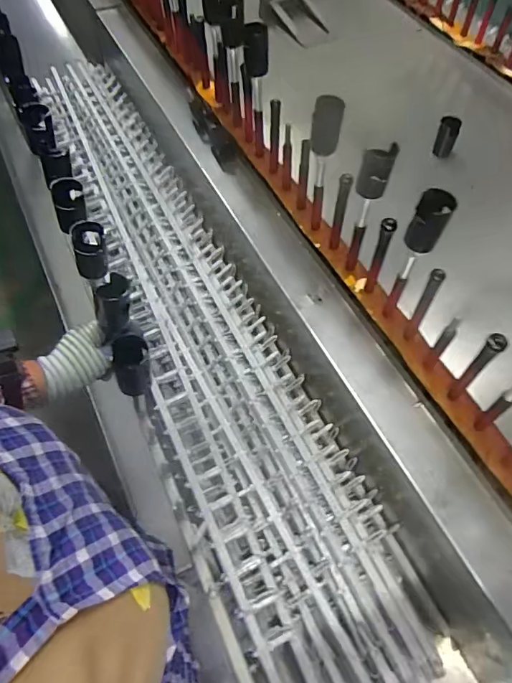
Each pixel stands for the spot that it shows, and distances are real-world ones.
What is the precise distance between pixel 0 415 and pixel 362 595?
1.786ft

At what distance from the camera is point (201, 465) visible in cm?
74.2

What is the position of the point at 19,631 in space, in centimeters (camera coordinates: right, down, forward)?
(-11.8, 14.5, 23.9)

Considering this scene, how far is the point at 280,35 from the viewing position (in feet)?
3.787

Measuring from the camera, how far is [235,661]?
1.565ft

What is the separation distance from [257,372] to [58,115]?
0.861 m

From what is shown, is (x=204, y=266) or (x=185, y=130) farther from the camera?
(x=185, y=130)

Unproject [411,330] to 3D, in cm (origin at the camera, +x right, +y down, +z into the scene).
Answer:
(22.6, -1.6, 69.4)

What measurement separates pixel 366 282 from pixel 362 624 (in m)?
0.485

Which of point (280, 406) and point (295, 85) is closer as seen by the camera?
point (280, 406)

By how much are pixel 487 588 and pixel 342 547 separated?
191 mm

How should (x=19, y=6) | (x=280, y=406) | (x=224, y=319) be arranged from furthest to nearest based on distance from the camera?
(x=19, y=6) → (x=224, y=319) → (x=280, y=406)

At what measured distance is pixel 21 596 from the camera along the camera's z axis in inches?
9.98

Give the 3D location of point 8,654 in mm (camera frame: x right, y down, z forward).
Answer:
(-117, 148, 227)

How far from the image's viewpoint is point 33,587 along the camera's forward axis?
0.262 m

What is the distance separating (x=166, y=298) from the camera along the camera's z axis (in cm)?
92.9

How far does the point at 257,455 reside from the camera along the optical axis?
76.9 cm

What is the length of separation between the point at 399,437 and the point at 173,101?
881 mm

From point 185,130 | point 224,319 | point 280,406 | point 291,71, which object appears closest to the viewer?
point 280,406

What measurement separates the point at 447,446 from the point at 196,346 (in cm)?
45.0

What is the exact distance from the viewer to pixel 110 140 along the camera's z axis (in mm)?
1129

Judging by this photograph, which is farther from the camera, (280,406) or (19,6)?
(19,6)

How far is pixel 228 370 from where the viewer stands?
83.9 cm
